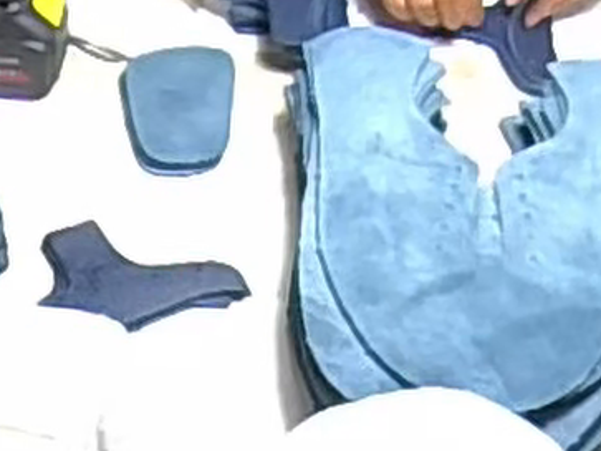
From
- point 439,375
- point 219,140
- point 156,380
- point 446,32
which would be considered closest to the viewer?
point 439,375

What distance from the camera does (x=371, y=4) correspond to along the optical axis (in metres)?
0.954

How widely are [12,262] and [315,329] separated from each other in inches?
8.00

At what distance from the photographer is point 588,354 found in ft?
2.112

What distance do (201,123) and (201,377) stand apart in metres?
0.207

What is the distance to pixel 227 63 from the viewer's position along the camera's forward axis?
2.893ft

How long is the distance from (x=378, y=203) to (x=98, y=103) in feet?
0.805

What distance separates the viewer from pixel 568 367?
636mm

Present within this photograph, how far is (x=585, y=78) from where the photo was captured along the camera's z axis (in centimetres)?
82.4

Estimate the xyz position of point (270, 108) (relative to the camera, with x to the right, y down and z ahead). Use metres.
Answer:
(-0.021, -0.080, 0.868)

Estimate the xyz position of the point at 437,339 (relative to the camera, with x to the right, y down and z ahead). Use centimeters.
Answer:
(6.8, 5.7, 64.4)

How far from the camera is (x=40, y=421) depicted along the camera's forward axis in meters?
0.666

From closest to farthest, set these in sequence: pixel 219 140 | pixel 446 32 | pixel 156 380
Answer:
1. pixel 156 380
2. pixel 219 140
3. pixel 446 32

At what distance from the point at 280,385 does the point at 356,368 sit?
0.085 m

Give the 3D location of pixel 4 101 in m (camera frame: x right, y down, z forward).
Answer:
(-0.202, -0.084, 0.848)

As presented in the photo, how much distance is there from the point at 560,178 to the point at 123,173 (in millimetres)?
275

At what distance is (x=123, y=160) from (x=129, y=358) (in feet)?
0.591

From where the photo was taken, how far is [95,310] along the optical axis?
2.346 feet

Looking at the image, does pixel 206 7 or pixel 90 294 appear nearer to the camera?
pixel 90 294

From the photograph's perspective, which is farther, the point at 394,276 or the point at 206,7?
the point at 206,7

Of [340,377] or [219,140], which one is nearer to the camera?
[340,377]

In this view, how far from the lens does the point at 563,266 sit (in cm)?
68.8

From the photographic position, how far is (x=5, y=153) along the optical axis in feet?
2.696
